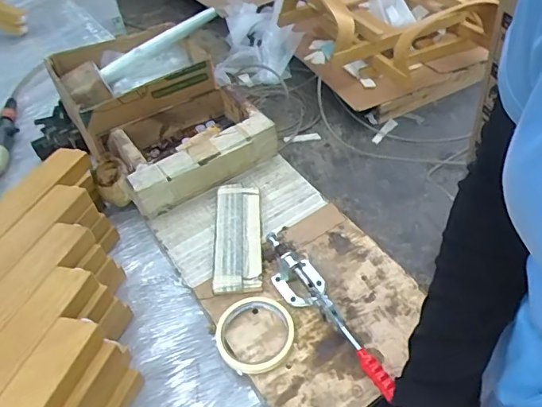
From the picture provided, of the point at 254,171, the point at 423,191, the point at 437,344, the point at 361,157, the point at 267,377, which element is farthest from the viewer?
the point at 361,157

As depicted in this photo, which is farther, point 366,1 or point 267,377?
point 366,1

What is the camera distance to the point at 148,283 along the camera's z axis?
25.23 inches

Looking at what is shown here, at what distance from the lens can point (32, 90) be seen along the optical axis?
3.667 feet

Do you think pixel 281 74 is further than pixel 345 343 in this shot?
Yes

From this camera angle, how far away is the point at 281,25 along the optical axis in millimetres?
2407

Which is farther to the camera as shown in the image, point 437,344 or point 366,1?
point 366,1

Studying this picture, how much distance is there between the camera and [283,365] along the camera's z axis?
0.531 meters

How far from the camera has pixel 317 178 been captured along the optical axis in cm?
190.5

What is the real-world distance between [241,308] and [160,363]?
0.388 ft

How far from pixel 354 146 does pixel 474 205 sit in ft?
5.520

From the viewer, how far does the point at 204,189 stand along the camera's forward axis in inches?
28.70

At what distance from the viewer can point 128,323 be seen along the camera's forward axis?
59.5 centimetres

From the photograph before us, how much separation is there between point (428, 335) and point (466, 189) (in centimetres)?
12.5

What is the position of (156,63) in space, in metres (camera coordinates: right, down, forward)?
(-0.215, -0.264, 0.861)

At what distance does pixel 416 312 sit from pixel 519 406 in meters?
0.198

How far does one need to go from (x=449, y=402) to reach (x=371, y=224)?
129.8 cm

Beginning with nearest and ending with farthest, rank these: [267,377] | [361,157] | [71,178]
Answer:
[267,377] < [71,178] < [361,157]

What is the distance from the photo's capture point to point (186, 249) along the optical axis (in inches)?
26.14

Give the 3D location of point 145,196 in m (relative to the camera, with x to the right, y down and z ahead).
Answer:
(-0.187, -0.010, 0.684)

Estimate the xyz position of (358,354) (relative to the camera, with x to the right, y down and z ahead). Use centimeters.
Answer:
(9.7, 16.9, 51.0)

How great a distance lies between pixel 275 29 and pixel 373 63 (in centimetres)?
61.3

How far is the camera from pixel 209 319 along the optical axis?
23.18 inches
